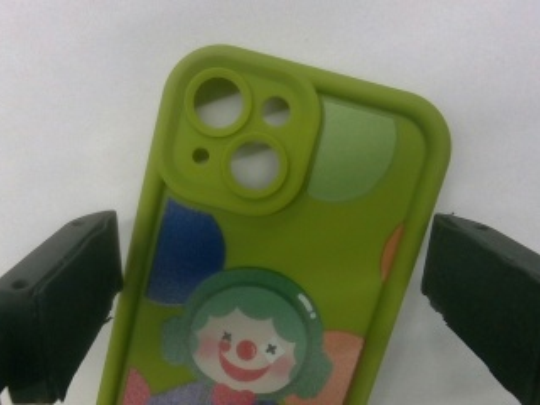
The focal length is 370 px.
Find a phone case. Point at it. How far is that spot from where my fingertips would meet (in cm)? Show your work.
Where the fingertips would meet: at (266, 223), depth ≈ 11.2 cm
Phone case: at (299, 159), depth ≈ 9.6 cm
Forward = object depth - fingertip depth = 9.6 - 11.2 = -1.6 cm
Right of the fingertips ≈ 0.7 cm
Down from the fingertips ≈ -1.8 cm
Straight-line distance = √(forward² + right² + down²) = √((-1.6)² + 0.7² + (-1.8)²) = 2.5 cm
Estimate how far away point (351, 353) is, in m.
0.104
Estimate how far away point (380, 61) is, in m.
0.103
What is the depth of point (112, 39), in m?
0.107
